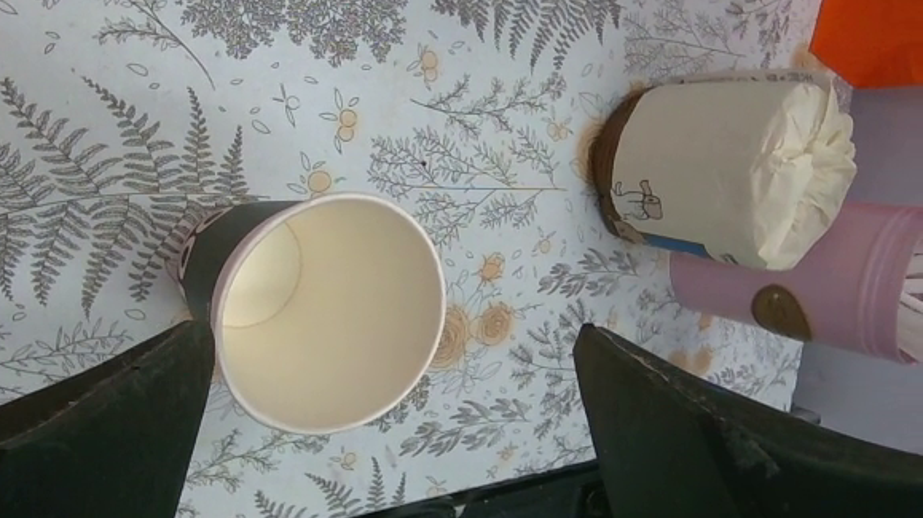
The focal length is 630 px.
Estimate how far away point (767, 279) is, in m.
0.438
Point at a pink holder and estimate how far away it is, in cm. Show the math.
Position in the image: (839, 297)
Edge pixels: (671, 269), (902, 284)
Apparent size = sqrt((902 - 671)^2 + (284 - 269)^2) = 231 px
Real size: about 15.2 cm
Depth = focal length * real size / apparent size = 630 * 15.2 / 231 = 41.5 cm
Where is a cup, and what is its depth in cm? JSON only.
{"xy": [319, 294], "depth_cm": 30.8}
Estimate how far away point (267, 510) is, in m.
0.341
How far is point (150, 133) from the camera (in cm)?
27.7
